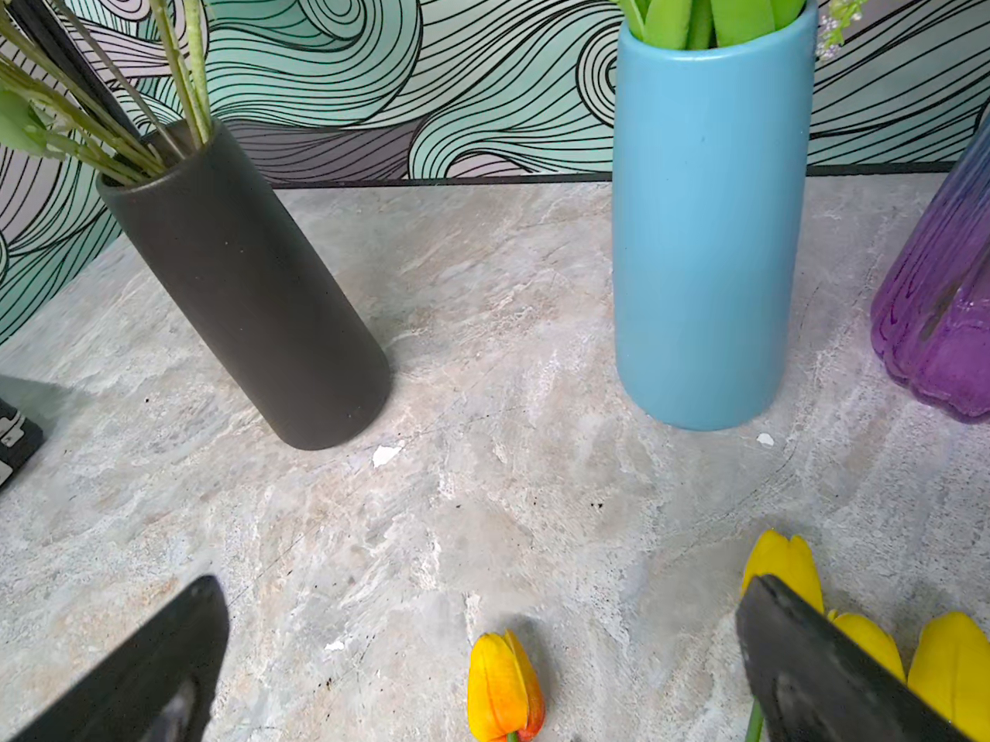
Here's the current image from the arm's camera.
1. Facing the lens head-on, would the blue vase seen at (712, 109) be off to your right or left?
Left
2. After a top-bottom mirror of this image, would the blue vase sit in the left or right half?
Right
